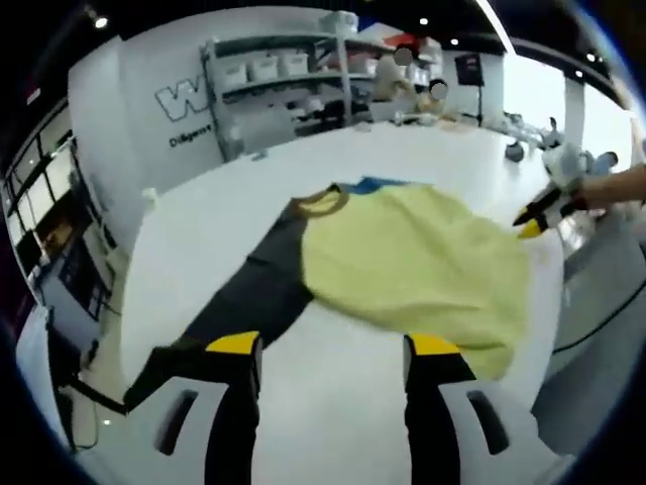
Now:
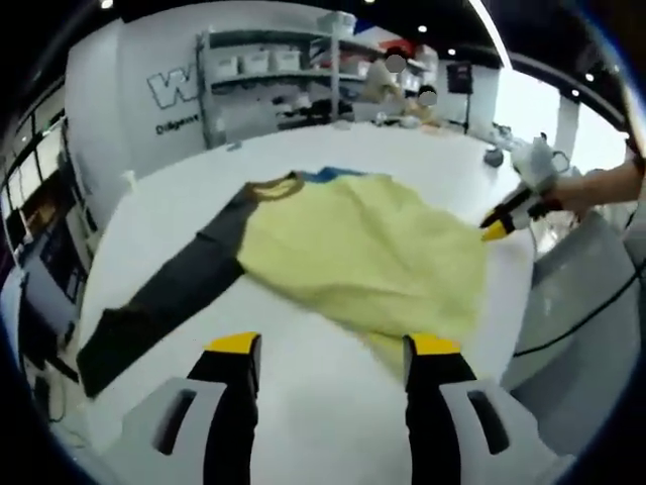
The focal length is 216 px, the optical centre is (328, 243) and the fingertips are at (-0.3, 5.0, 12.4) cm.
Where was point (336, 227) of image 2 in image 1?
[393, 243]
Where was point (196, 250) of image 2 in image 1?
[249, 275]
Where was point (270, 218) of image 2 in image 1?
[322, 236]
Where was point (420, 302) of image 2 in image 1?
[480, 313]
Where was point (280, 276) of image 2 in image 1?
[351, 299]
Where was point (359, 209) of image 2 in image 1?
[410, 221]
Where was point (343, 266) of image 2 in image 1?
[408, 283]
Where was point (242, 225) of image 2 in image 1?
[298, 246]
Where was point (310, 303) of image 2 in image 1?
[385, 325]
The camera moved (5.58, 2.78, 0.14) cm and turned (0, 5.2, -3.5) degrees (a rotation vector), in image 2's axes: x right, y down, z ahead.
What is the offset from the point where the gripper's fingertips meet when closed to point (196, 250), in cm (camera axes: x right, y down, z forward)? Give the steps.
Same point in image 1: (249, 275)
Lens distortion: too large to triangulate
Estimated depth ≈ 28.5 cm
Right of the camera ≈ -20.1 cm
Down from the camera ≈ 1.1 cm
Offset = (right, down, depth) - fingertips = (-20.1, 1.1, 28.5) - (-0.3, 5.0, 12.4) = (-19.8, -3.9, 16.1) cm
Between the fingers? no
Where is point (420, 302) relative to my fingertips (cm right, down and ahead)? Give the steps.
Same point in image 1: (480, 313)
Lens distortion: too large to triangulate
Estimated depth ≈ 21.5 cm
Right of the camera ≈ 10.1 cm
Down from the camera ≈ 6.5 cm
Offset = (right, down, depth) - fingertips = (10.1, 6.5, 21.5) - (-0.3, 5.0, 12.4) = (10.4, 1.5, 9.1) cm
Between the fingers? no
